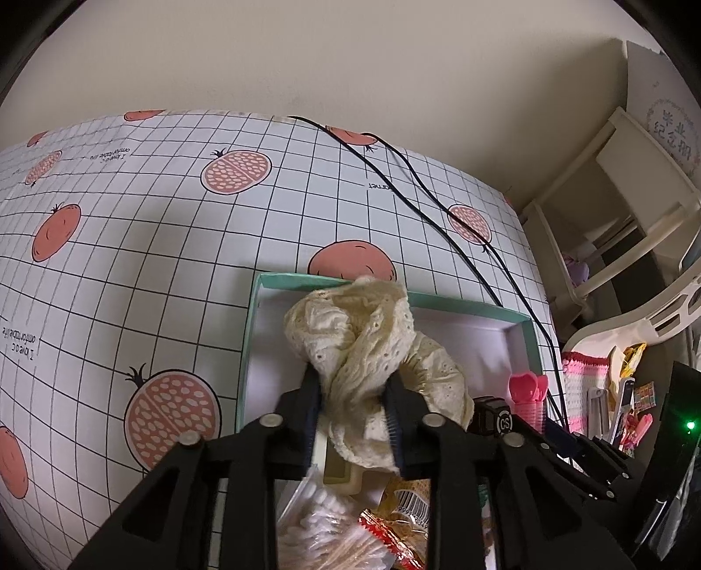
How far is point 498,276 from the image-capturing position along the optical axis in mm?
262

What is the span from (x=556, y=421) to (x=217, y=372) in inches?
12.76

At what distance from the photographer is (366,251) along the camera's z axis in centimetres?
21.5

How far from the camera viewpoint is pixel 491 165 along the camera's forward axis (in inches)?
14.09

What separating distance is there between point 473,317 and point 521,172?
34.3 cm

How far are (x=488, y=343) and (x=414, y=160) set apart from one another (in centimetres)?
23.9

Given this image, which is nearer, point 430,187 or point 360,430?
point 360,430

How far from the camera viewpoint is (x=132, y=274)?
0.145 meters

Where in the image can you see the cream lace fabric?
[364,350]

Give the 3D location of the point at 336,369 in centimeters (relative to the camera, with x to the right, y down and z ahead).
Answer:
(-0.5, 2.7, 10.3)

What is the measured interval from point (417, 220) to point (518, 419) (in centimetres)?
20.1

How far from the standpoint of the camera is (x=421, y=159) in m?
0.310

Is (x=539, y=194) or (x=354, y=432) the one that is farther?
(x=539, y=194)

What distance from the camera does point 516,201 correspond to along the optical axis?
16.32 inches

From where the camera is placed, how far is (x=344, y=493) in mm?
99

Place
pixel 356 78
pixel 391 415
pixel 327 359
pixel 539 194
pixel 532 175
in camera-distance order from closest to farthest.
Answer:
pixel 391 415 → pixel 327 359 → pixel 356 78 → pixel 532 175 → pixel 539 194

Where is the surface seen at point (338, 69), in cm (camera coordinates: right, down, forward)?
(-1.3, -28.7, 24.2)

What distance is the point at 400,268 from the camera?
0.219 m
